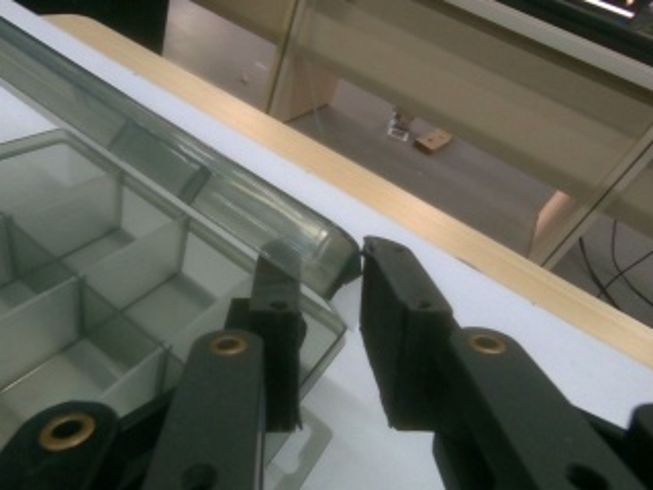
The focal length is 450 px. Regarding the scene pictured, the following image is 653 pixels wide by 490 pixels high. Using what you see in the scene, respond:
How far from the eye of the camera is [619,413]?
0.934ft

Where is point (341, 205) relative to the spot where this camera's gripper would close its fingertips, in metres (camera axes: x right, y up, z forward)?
(0.012, 0.038, 0.244)

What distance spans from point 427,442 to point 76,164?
244 mm

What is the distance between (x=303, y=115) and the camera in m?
2.109

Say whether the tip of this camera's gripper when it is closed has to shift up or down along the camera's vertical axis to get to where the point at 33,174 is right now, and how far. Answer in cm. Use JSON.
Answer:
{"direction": "up", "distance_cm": 4.6}

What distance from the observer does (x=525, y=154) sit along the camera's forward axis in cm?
154.4

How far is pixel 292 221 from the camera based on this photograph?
0.095m

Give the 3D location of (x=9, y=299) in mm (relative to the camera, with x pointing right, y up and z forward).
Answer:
(-150, -26, 197)

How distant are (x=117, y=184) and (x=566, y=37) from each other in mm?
1398

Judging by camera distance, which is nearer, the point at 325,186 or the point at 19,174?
the point at 19,174

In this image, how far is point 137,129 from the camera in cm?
10.5

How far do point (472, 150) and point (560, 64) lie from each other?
3.745 ft

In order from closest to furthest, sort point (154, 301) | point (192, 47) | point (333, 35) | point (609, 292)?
point (154, 301) < point (333, 35) < point (609, 292) < point (192, 47)

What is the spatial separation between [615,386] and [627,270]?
76.40 inches

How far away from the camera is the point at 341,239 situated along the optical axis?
0.308 feet

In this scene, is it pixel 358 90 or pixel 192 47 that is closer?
pixel 192 47

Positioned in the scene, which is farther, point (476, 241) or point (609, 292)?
point (609, 292)

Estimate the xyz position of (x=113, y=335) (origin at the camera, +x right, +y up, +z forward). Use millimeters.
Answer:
(-90, -38, 180)

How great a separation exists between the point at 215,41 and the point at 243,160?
7.929ft

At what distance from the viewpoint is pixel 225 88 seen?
6.679 feet

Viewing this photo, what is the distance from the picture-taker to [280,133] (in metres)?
0.461

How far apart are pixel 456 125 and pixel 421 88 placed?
17.8 centimetres

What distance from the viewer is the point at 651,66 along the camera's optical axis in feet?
4.059

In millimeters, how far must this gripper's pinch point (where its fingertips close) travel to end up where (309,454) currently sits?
118

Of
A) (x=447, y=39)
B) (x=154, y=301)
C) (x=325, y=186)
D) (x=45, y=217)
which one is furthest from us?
(x=447, y=39)

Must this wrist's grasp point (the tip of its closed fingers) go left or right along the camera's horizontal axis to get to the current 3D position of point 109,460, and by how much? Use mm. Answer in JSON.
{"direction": "left", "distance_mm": 26}

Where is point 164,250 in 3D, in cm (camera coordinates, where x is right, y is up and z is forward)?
(-8.2, -0.3, 21.8)
